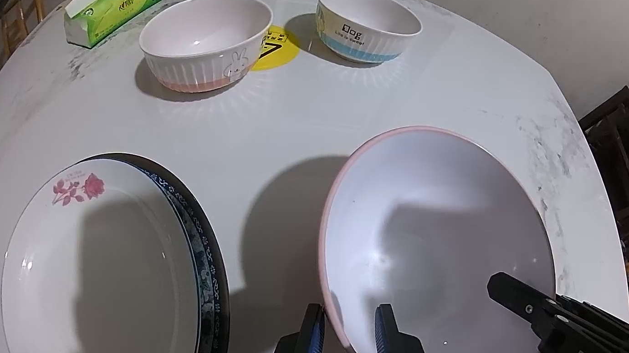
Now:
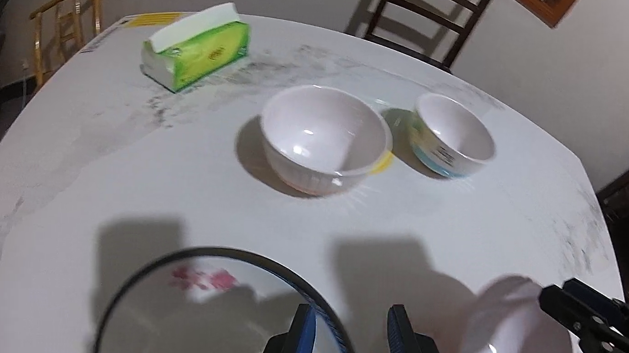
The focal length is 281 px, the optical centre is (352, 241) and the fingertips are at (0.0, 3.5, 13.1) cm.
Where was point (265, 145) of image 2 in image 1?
[146, 56]
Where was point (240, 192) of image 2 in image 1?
[133, 111]
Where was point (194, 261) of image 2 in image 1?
[69, 172]
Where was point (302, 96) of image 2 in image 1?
[187, 7]
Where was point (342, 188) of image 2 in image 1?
[231, 81]
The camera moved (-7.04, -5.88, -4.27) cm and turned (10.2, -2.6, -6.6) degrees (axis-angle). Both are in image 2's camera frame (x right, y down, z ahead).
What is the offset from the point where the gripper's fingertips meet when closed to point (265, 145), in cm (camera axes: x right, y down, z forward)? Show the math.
Match in image 1: (146, 56)
Lens distortion: too large to triangulate
Depth by eye ≈ 21.2 cm
Right of the camera ≈ -7.1 cm
Down from the camera ≈ -7.8 cm
From the fingertips = (right, down, depth) - fingertips = (-7.1, -7.8, 21.2) - (0.0, 3.5, 13.1) = (-7.1, -11.3, 8.1) cm
Between the fingers? no
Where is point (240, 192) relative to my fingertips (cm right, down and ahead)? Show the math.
Match in image 1: (133, 111)
Lens distortion: too large to triangulate
Depth by eye ≈ 24.3 cm
Right of the camera ≈ -10.4 cm
Down from the camera ≈ -4.5 cm
From the fingertips = (right, down, depth) - fingertips = (-10.4, -4.5, 24.3) - (0.0, 3.5, 13.1) = (-10.4, -8.0, 11.2) cm
Between the fingers? no
